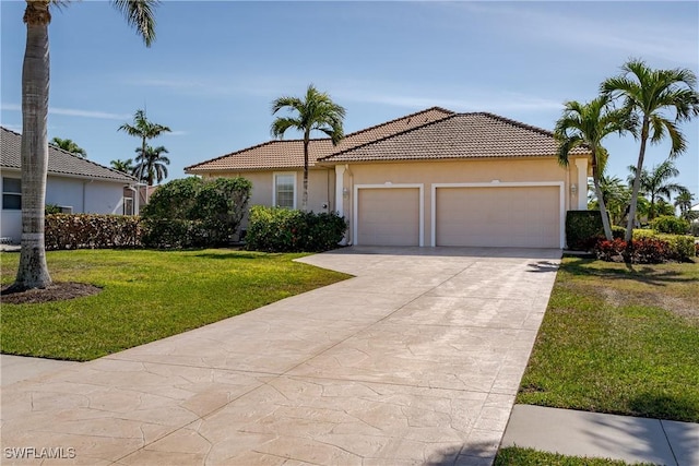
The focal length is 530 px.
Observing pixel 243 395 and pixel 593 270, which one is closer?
pixel 243 395

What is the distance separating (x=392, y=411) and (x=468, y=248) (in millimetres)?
15840

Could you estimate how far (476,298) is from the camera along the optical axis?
372 inches

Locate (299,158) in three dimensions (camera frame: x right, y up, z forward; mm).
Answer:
(-2256, 3372, 23969)

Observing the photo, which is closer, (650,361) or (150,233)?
(650,361)

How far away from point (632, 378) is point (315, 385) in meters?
2.97

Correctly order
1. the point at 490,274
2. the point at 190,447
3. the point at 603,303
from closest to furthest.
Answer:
1. the point at 190,447
2. the point at 603,303
3. the point at 490,274

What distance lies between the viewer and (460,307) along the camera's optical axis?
28.5 ft

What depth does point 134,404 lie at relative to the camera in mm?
4457

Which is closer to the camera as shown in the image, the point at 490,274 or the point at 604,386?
the point at 604,386

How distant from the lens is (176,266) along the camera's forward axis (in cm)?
1391

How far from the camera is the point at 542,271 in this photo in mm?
13141

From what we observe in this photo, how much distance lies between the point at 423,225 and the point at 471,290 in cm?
1039

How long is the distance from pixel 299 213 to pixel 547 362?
1501cm

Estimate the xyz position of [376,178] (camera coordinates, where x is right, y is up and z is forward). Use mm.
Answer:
(1069, 2182, 21094)

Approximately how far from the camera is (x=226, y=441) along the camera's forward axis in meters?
3.71

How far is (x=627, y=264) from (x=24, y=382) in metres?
14.3

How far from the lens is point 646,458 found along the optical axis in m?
3.40

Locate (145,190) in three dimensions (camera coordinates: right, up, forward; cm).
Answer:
(-1754, 367, 4547)

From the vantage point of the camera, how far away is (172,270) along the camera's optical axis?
1318 cm

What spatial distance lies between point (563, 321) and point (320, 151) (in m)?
19.3

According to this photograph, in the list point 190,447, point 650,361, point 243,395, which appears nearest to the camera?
point 190,447

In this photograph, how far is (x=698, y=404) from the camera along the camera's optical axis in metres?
4.27
